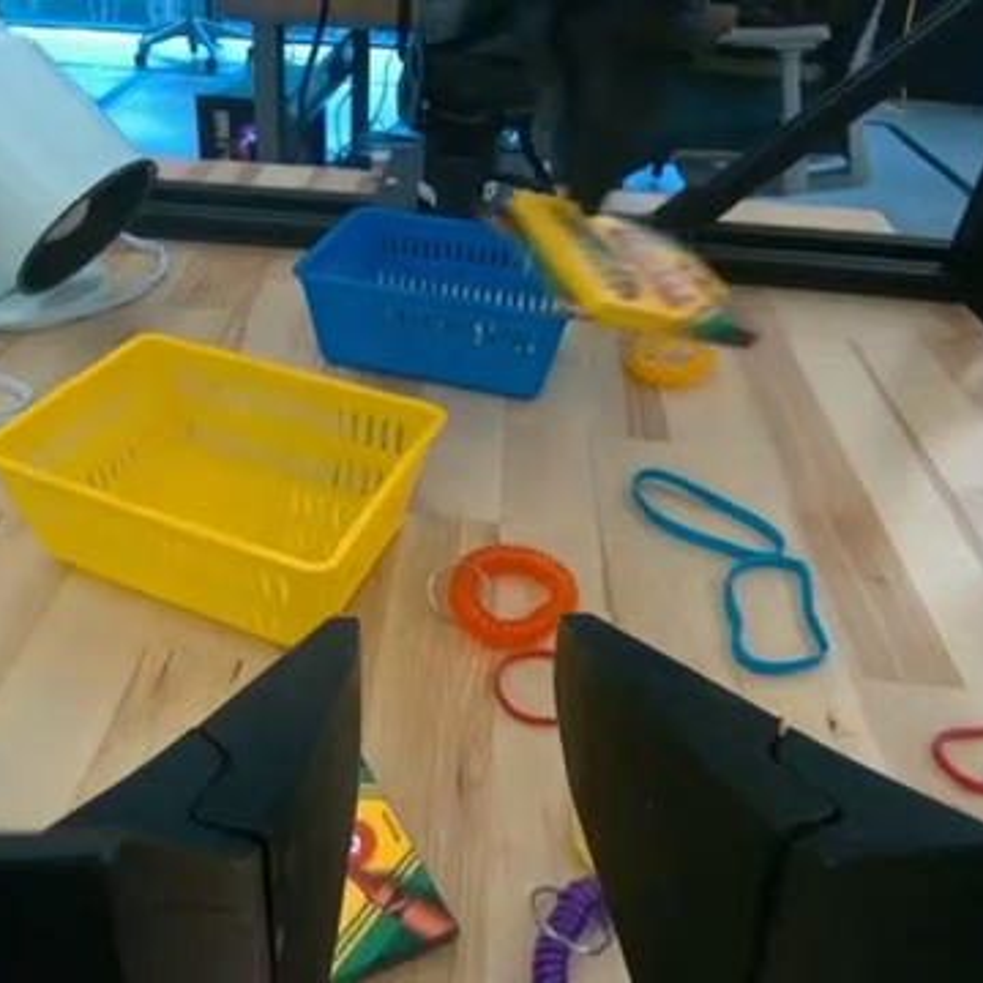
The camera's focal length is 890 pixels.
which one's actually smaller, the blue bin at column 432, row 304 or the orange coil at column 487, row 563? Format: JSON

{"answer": "orange coil"}

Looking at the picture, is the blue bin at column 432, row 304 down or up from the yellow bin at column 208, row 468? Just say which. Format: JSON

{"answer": "up"}

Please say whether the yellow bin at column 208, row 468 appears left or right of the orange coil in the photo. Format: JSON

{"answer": "left"}

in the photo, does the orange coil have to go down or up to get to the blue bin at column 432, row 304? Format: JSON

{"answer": "up"}

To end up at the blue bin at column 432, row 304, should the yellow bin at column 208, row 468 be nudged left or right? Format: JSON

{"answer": "right"}

